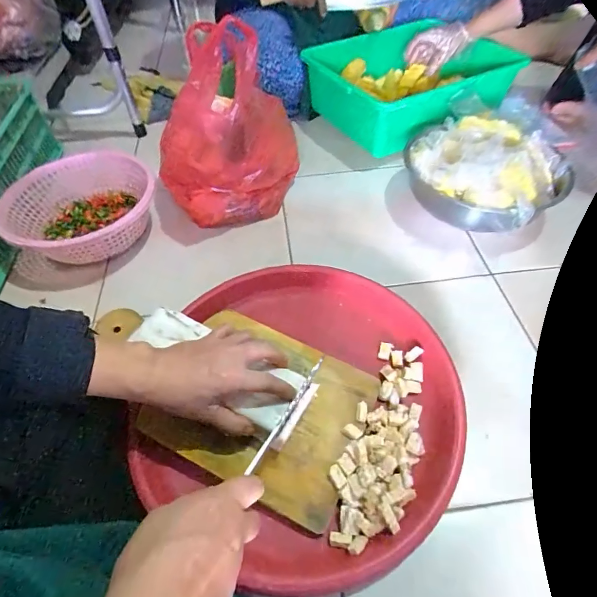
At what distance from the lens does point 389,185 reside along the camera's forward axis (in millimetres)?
720

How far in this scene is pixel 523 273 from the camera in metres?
0.58

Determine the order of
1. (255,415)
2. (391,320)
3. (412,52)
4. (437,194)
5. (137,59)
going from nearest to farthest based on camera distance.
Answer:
(255,415) < (391,320) < (437,194) < (412,52) < (137,59)

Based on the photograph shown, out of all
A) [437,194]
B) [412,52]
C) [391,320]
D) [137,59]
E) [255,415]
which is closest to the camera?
[255,415]

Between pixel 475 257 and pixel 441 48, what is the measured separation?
46.7 centimetres

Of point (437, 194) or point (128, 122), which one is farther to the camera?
point (128, 122)

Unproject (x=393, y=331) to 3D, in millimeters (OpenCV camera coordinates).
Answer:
(126, 44, 511)

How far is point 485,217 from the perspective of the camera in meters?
0.56

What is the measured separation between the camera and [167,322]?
448 mm

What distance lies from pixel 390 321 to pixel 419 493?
209 millimetres

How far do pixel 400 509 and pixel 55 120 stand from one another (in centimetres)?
104.4

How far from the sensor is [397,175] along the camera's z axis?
0.71 m

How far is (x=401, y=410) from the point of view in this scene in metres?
0.45

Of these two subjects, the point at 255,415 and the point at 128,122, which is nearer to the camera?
the point at 255,415

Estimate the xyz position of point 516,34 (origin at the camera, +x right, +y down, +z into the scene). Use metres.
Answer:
(0.527, -0.639, 0.927)

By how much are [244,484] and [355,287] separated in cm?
32.2

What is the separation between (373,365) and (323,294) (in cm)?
12.2

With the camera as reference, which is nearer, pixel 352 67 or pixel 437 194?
pixel 437 194

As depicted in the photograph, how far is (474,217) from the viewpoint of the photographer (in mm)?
575

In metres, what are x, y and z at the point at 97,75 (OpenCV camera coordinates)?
(-0.552, -0.612, 1.051)

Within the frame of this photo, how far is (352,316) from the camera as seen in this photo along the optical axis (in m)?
0.54

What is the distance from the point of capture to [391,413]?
1.445ft

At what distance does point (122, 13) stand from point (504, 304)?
159.8 cm
